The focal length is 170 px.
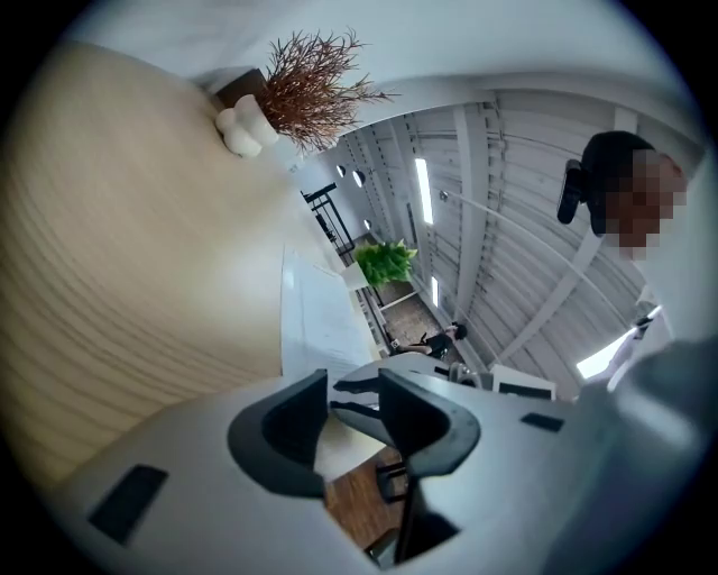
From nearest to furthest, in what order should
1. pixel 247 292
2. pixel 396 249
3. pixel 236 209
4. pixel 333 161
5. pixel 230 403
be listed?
pixel 230 403 → pixel 247 292 → pixel 236 209 → pixel 396 249 → pixel 333 161

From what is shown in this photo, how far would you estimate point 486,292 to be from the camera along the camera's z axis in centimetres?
301.5

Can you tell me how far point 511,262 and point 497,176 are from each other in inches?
51.35

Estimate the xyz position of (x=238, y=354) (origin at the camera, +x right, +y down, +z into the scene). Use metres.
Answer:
(-0.085, 0.048, 0.100)

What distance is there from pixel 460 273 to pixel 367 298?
226.4cm

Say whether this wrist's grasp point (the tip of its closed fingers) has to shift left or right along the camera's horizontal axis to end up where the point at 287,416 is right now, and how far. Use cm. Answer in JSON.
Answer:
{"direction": "left", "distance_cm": 4.3}

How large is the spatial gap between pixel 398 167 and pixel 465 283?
10.741 ft

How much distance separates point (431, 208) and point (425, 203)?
0.419ft

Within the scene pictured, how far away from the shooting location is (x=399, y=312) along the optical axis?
4547 millimetres

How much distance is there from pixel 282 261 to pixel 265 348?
0.150 m

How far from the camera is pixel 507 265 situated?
2217mm

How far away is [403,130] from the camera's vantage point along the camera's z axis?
2677 millimetres

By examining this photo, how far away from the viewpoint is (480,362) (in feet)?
11.957

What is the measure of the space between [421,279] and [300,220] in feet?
15.212

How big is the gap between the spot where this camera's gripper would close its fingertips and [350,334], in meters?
0.179

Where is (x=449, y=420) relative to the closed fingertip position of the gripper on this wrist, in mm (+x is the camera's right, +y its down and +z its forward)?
(24, -7, -64)

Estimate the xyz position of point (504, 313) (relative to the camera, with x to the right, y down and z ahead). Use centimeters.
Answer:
(282.6, 53.4, 267.6)

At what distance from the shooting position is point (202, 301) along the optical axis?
0.090m

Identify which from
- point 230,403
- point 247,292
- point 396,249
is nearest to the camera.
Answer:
point 230,403

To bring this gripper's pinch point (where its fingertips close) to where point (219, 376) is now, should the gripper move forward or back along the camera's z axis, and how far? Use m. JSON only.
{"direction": "back", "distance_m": 0.032}

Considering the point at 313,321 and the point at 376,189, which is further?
the point at 376,189

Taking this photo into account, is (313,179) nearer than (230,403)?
No

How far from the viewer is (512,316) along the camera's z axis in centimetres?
248.6

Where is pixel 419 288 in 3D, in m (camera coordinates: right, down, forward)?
(1.717, 0.045, 4.673)

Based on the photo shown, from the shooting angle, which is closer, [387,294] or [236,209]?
[236,209]

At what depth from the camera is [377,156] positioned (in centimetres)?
421.5

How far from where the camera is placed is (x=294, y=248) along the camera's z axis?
32.0cm
